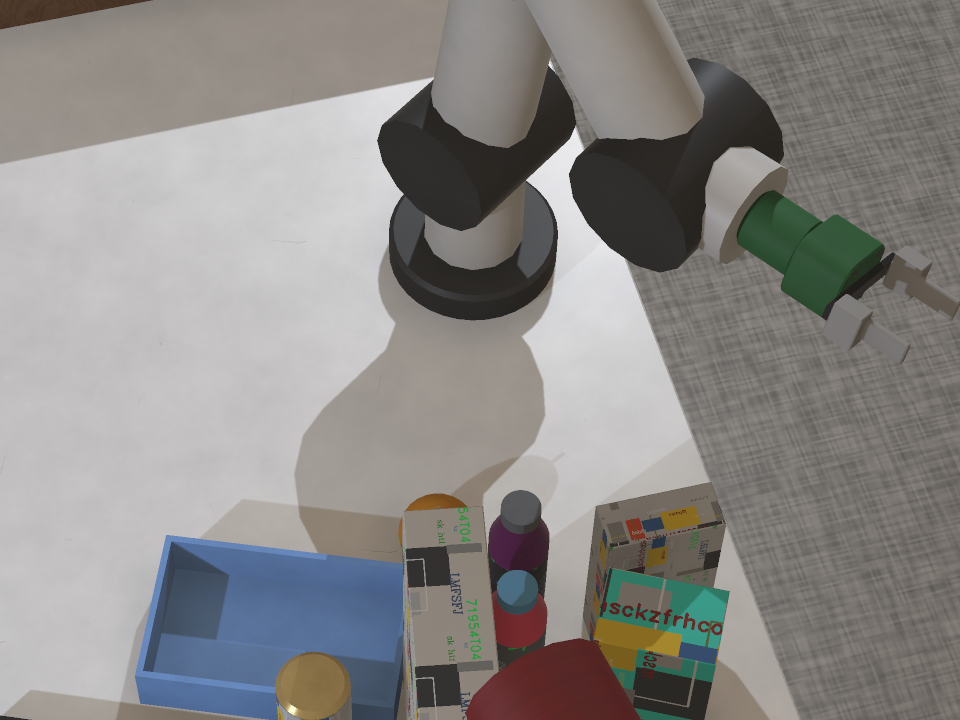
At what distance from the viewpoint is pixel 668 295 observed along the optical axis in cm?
292.2

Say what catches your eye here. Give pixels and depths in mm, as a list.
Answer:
- box [661,642]: 1812 mm
- tray [265,621]: 2006 mm

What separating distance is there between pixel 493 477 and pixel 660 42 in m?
0.423

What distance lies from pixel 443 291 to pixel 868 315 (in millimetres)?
455

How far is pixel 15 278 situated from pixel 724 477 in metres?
0.913

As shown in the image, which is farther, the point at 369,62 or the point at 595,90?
the point at 369,62

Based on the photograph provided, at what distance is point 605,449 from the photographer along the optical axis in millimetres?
2102

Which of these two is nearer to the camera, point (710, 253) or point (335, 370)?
point (710, 253)

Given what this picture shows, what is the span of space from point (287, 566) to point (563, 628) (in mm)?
218

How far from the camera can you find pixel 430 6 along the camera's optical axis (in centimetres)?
235.8

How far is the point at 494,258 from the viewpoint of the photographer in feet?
7.045

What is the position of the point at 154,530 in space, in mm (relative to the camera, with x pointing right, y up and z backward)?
(-256, -134, -2051)

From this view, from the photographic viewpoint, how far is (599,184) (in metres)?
1.876

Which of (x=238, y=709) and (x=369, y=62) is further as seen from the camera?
(x=369, y=62)

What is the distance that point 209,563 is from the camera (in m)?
2.016

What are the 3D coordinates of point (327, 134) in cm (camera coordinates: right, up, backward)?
(-13.3, 19.7, -227.4)

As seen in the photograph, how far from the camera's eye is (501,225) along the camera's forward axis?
2115 mm

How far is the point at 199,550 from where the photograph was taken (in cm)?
200.0
